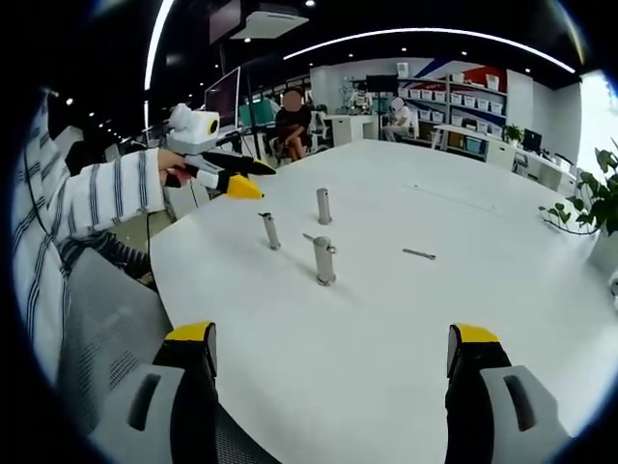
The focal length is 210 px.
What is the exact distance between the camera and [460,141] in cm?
356.1

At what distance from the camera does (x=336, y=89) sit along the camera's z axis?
191.60 inches

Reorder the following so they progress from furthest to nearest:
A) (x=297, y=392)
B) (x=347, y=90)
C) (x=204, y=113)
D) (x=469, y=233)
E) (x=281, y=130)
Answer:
(x=347, y=90) → (x=281, y=130) → (x=469, y=233) → (x=204, y=113) → (x=297, y=392)

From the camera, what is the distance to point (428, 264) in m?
0.269

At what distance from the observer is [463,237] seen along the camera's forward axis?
1.012ft

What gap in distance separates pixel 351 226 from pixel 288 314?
0.654 feet

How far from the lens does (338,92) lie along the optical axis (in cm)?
488.6

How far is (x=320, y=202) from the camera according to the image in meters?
0.360

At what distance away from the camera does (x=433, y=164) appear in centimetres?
65.4

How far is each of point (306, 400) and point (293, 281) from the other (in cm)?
15.9

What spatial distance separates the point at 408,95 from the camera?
3960mm

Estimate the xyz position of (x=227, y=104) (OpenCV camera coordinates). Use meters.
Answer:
(-0.351, -0.488, 0.584)

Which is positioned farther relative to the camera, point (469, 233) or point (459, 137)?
point (459, 137)

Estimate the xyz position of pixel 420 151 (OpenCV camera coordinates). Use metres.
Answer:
(0.471, -0.409, 0.840)

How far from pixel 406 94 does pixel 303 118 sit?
3.761 metres

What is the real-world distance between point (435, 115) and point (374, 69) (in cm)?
211.5

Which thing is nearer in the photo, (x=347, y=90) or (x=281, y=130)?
(x=281, y=130)

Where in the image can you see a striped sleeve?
(92, 199)
